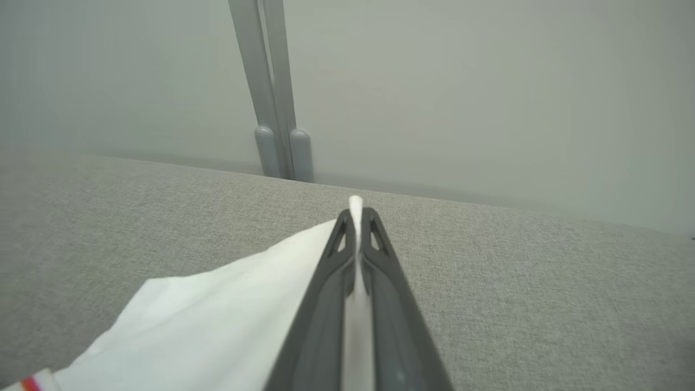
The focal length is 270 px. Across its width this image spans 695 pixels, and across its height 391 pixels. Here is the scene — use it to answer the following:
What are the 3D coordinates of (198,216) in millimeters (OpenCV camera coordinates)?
(-126, 19, 228)

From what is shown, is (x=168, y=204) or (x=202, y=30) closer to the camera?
(x=168, y=204)

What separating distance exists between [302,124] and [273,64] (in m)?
0.107

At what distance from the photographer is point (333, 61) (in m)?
0.391

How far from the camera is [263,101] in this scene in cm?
45.6

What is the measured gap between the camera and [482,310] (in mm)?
187

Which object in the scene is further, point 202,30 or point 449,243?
point 202,30

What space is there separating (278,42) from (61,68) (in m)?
0.442

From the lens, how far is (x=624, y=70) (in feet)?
1.048

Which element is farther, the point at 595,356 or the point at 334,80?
the point at 334,80

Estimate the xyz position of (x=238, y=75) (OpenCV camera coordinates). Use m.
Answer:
(-0.175, -0.193, 0.430)

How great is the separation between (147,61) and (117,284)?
1.377 feet

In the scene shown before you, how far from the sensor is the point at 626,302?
0.198m

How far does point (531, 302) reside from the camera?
7.64 inches

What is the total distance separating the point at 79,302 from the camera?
170 millimetres

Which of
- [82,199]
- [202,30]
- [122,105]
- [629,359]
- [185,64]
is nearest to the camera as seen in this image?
[629,359]

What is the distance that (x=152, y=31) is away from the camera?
0.401m

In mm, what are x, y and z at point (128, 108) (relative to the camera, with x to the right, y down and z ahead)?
(-429, -169, 513)

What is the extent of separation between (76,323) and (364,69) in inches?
15.84

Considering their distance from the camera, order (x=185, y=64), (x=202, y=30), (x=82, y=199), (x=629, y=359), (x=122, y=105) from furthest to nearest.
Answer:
(x=122, y=105) > (x=185, y=64) > (x=202, y=30) > (x=82, y=199) > (x=629, y=359)

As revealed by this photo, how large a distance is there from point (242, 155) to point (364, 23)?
0.347 meters

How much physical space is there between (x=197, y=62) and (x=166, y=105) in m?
0.127

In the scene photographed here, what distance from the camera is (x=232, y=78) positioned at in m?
0.436
